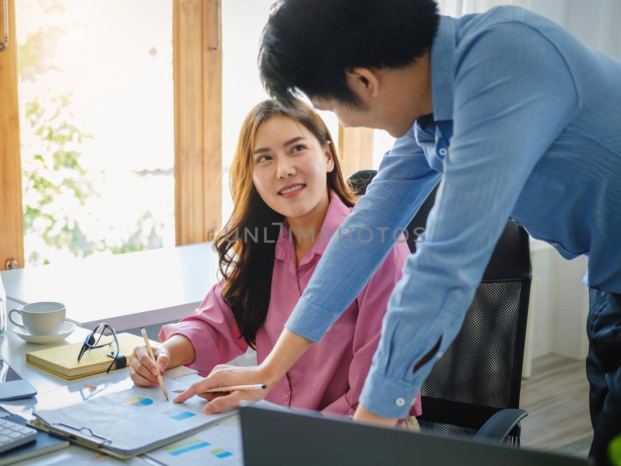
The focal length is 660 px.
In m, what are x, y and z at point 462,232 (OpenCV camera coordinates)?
(0.17, 0.00, 0.73)

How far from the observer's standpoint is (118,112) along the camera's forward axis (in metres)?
2.55

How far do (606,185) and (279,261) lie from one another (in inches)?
35.8

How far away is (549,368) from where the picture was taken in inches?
131

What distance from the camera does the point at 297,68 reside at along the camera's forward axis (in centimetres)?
84

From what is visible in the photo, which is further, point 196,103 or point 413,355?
point 196,103

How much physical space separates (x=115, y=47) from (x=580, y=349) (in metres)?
2.68

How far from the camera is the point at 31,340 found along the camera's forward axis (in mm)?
1455

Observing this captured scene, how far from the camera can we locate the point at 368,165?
3329 millimetres

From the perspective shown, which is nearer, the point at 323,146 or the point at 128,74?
the point at 323,146

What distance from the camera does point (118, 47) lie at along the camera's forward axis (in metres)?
2.51

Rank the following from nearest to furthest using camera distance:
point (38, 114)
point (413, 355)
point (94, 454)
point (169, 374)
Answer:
point (413, 355) → point (94, 454) → point (169, 374) → point (38, 114)

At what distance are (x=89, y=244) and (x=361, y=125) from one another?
6.28ft

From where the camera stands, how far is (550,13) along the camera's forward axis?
124 inches

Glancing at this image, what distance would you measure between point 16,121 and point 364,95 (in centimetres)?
177

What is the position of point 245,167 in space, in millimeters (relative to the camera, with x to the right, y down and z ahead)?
(-165, -166, 1657)

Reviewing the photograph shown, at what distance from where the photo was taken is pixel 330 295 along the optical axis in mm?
1145

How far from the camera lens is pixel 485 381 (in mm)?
1407

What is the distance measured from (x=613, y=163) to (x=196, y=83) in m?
2.12

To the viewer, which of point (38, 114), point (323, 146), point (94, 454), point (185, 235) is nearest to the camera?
point (94, 454)

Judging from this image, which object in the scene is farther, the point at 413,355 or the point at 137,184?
the point at 137,184

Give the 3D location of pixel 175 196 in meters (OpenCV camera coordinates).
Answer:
(-0.56, -0.15, 2.73)

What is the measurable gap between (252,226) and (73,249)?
114 centimetres
